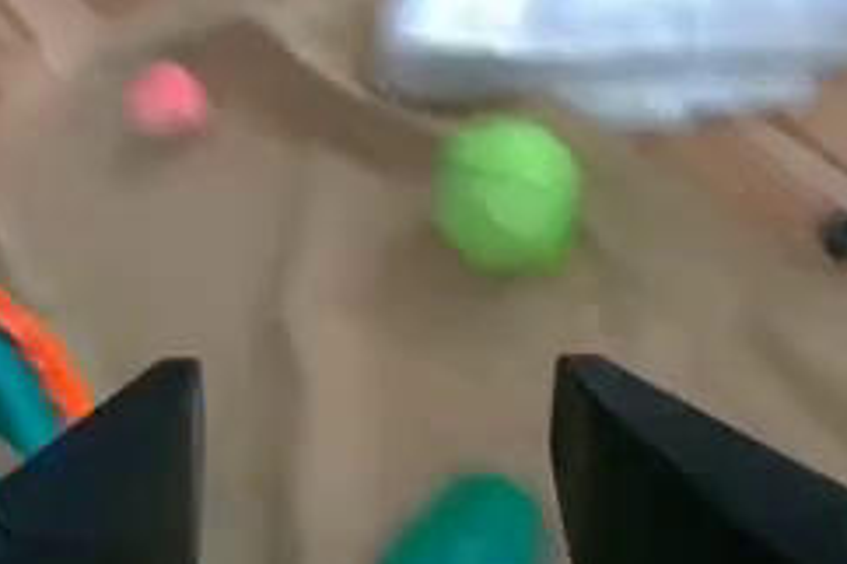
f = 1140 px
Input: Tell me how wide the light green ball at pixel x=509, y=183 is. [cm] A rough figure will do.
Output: ~5 cm
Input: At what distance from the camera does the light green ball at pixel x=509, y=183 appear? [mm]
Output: ~377 mm
